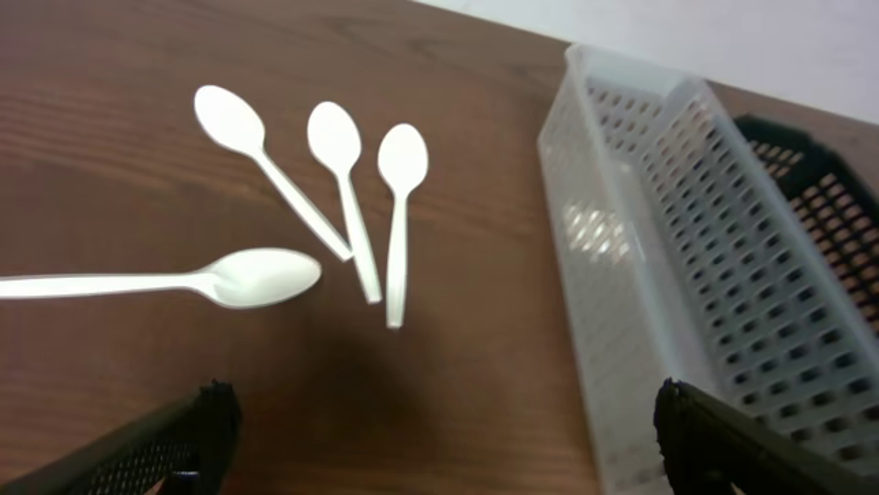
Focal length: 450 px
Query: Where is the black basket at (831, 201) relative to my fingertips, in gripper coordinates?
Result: Move 0.318 meters to the right, 0.053 meters down and 0.271 meters forward.
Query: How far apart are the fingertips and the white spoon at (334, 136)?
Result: That's about 0.274 meters.
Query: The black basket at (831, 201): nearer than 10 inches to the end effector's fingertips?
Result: No.
